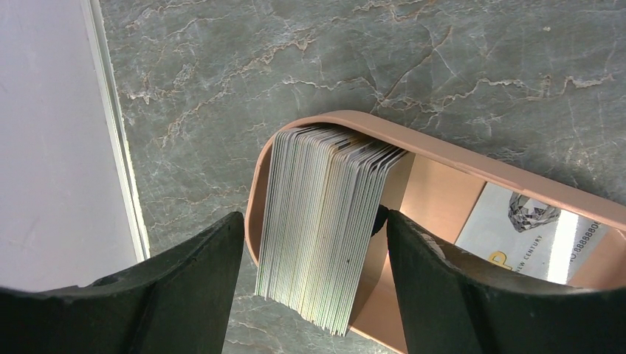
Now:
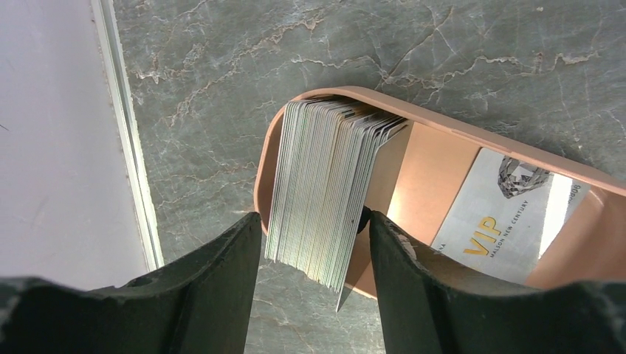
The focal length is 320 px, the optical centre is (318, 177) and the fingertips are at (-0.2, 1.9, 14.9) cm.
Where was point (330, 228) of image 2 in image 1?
[324, 267]
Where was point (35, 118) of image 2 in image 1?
[27, 138]
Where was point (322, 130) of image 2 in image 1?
[314, 164]
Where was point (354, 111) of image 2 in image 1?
[349, 141]
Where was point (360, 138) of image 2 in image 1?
[355, 172]
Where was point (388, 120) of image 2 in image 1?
[385, 151]
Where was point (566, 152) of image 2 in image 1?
[579, 182]
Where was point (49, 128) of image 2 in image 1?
[41, 148]
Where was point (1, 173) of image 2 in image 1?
out of view
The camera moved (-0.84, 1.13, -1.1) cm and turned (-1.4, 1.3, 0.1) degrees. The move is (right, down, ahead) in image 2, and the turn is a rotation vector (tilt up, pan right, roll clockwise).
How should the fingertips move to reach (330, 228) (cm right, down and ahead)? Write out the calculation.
Match in image 1: (324, 267)
Lens distortion: small
Without the rotation = (324, 267) rotated by (1.4, -1.3, -0.1) degrees = (317, 259)
Disparity in y = 259 - 228 = 31 px
Pixels from centre = 259 - 177 = 82 px
Depth = (focal length · move down - pixels from centre · move ahead) / disparity = (320 · 1.13 - 82 · (-1.1)) / 31 = (361.6 - (-90.2)) / 31 = 451.8 / 31 = 14.6 cm
Right of the camera = (x - centre x) · depth / focal length = (330 - 318) · 14.6 / 320 = 0.5 cm
Down from the camera = (y - centre y) · depth / focal length = (228 - 177) · 14.6 / 320 = 2.3 cm
From the fingertips = (right, down, depth) - fingertips = (0.5, 2.3, 14.6) - (-0.2, 1.9, 14.9) = (0.7, 0.4, -0.3) cm
Between the fingers? yes
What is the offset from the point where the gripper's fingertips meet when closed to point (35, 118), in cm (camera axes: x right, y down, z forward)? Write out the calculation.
Match in image 1: (27, 138)
Lens distortion: small
Without the rotation = (27, 138) rotated by (1.4, -1.3, -0.1) degrees = (12, 130)
Disparity in x = 12 - 35 = -23 px
Pixels from centre = 12 - 318 = -306 px
Depth = (focal length · move right - pixels from centre · move ahead) / disparity = (320 · (-0.84) - (-306) · (-1.1)) / (-23) = (-268.8 - 336.6) / (-23) = -605.4 / (-23) = 26.3 cm
Right of the camera ≈ -23.5 cm
Down from the camera ≈ -5.0 cm
From the fingertips = (right, down, depth) - fingertips = (-23.5, -5.0, 26.3) - (-0.2, 1.9, 14.9) = (-23.3, -6.9, 11.4) cm
Between the fingers? no
